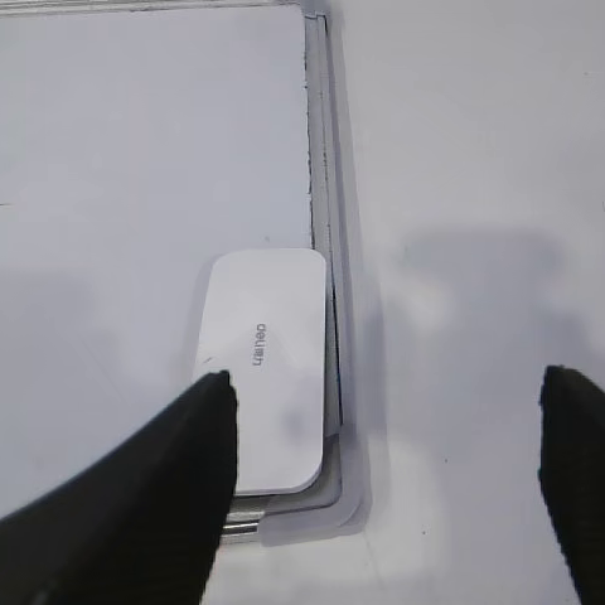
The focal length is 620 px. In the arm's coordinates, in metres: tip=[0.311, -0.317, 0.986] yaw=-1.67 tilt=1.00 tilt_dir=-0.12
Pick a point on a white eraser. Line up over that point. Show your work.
White eraser: at (267, 366)
Going straight down, the gripper lands at: (369, 555)
Offset right in the picture ≈ -0.047 m
Offset up in the picture ≈ 0.076 m
Picture right, in the arm's axes = (cos(yaw), sin(yaw)) = (cos(-1.67), sin(-1.67)) = (-0.099, -0.995)
Picture up, in the arm's axes = (-sin(yaw), cos(yaw)) = (0.995, -0.099)
Move = offset right * picture right + offset up * picture up = -0.047 * (-0.099, -0.995) + 0.076 * (0.995, -0.099) = (0.080, 0.039) m
New position = tip + move = (0.311, -0.317) + (0.080, 0.039) = (0.391, -0.278) m
Distance to move = sqrt(0.080^2 + 0.039^2) = 0.089 m
Already lined up (within 0.02 m)? 0.089 >= 0.02, so no
